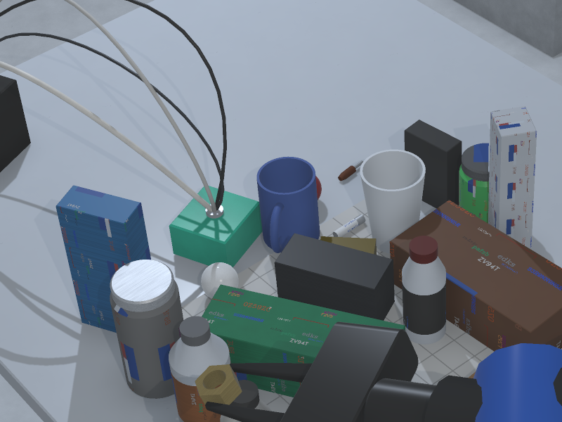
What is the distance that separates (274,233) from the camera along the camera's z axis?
1723 millimetres

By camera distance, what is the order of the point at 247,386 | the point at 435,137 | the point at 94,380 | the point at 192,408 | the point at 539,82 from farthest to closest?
1. the point at 539,82
2. the point at 435,137
3. the point at 94,380
4. the point at 192,408
5. the point at 247,386

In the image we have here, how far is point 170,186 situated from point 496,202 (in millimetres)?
429

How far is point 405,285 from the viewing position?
161.9cm

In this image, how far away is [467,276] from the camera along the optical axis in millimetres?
1642

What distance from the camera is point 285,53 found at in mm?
2095

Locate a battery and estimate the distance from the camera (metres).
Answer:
(349,226), 1.801 metres

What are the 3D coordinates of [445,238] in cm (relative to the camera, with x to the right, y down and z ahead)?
(18.3, 3.1, 169.1)

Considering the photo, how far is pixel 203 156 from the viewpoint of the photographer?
1.937m

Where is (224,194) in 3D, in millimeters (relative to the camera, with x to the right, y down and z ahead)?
(-67, -20, 1802)

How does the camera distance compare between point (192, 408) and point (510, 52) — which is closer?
point (192, 408)

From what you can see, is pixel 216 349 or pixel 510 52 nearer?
pixel 216 349

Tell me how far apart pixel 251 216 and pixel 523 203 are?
31.8cm

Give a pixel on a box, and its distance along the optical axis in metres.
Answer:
(489, 280), 1.636 metres

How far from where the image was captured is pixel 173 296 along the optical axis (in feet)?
5.118

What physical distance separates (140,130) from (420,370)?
1.835 ft

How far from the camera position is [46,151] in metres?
1.968

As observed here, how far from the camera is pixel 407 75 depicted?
203.5cm

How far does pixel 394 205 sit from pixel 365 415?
589 mm
